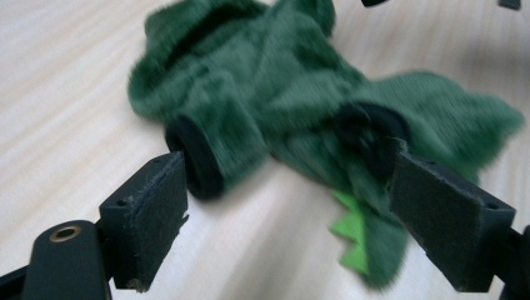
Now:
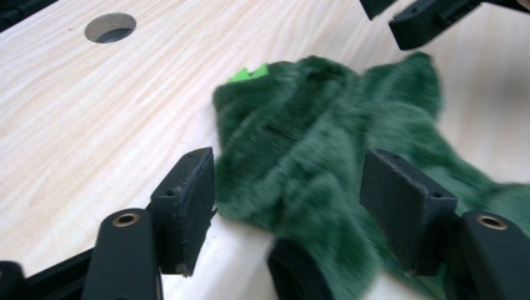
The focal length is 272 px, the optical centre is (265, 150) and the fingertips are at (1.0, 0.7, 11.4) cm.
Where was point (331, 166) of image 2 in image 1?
[230, 66]
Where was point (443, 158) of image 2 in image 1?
[329, 60]
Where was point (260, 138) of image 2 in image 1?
[175, 49]
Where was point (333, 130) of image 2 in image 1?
[241, 44]
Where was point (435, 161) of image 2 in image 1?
[323, 63]
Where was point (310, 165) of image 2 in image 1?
[214, 66]
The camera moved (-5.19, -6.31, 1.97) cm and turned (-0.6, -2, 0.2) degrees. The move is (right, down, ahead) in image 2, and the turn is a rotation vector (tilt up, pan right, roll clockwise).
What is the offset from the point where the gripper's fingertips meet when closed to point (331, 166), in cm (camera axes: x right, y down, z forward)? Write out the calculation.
In image 1: (230, 66)
Lens distortion: small
Corrected for the turn = (230, 66) rotated by (0.6, 2, -0.2) degrees = (239, 63)
Disparity in y = 63 - 166 = -103 px
Pixels from centre = 63 - 150 = -87 px
Depth = (focal length * move down - pixels from centre * move ahead) / disparity = (272 * (-6.31) - (-87) * 1.97) / (-103) = (-1716.32 - (-171.39)) / (-103) = -1544.93 / (-103) = 15.0 cm
Right of the camera = (x - centre x) * depth / focal length = (331 - 265) * 15.0 / 272 = 3.6 cm
Down from the camera = (y - centre y) * depth / focal length = (166 - 150) * 15.0 / 272 = 0.9 cm
From the fingertips = (right, down, depth) - fingertips = (3.6, 0.9, 15.0) - (1.0, 0.7, 11.4) = (2.6, 0.2, 3.6) cm
Between the fingers? no
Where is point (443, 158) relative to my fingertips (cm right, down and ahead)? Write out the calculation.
In image 1: (329, 60)
Lens distortion: small
Corrected for the turn = (329, 60) rotated by (0.6, 2, -0.2) degrees = (339, 56)
Disparity in x = 339 - 443 = -104 px
Pixels from centre = 339 - 265 = 74 px
Depth = (focal length * move right - pixels from centre * move ahead) / disparity = (272 * (-5.19) - 74 * 1.97) / (-104) = (-1411.68 - 145.78) / (-104) = -1557.46 / (-104) = 15.0 cm
Right of the camera = (x - centre x) * depth / focal length = (443 - 265) * 15.0 / 272 = 9.8 cm
Down from the camera = (y - centre y) * depth / focal length = (158 - 150) * 15.0 / 272 = 0.4 cm
From the fingertips = (right, down, depth) - fingertips = (9.8, 0.4, 15.0) - (1.0, 0.7, 11.4) = (8.8, -0.3, 3.6) cm
Between the fingers? no
